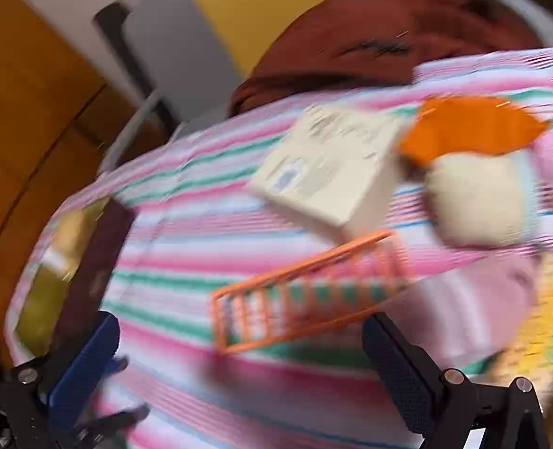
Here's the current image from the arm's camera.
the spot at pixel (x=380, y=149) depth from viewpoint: 179 millimetres
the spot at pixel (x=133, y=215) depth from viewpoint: 411 millimetres
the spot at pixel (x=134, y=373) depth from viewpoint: 229 millimetres
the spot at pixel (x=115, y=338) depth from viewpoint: 91 millimetres
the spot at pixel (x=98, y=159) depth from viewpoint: 1235 millimetres
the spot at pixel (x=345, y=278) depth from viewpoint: 195 millimetres
